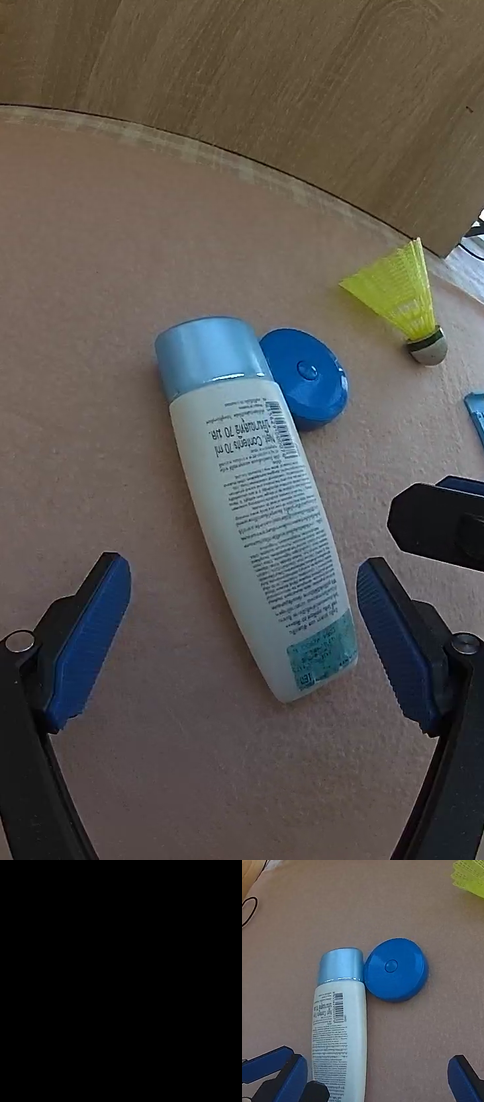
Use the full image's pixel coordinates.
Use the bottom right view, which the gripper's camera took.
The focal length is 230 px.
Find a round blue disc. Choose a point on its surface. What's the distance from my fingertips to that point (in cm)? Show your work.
Where the fingertips would meet: pixel (378, 1060), depth ≈ 12.9 cm
Round blue disc: pixel (396, 969), depth ≈ 16.8 cm
Ahead = object depth − fingertip depth = 16.8 − 12.9 = 3.9 cm
Right of the fingertips ≈ 1.3 cm
Down from the fingertips ≈ -5.6 cm
Straight-line distance = √(ahead² + right² + down²) = √(3.9² + 1.3² + (-5.6)²) = 6.9 cm
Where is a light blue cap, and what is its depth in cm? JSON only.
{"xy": [341, 966], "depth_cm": 17.6}
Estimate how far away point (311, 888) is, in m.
0.291
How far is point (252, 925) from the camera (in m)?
0.352
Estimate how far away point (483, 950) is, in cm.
15.3
